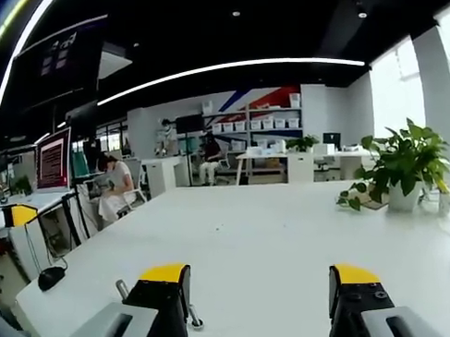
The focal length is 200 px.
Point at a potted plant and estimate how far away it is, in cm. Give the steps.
Location: (303, 145)
Edge pixels: (287, 148), (318, 140)
Size in the image = sqrt((318 - 287)^2 + (148 - 140)^2) = 32 px
Real size: about 63.3 cm
Distance from the camera = focal length * real size / size in the image = 200 * 63.3 / 32 = 395.6 cm
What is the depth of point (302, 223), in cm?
63.5
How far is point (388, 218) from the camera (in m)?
0.579
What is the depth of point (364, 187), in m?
0.671
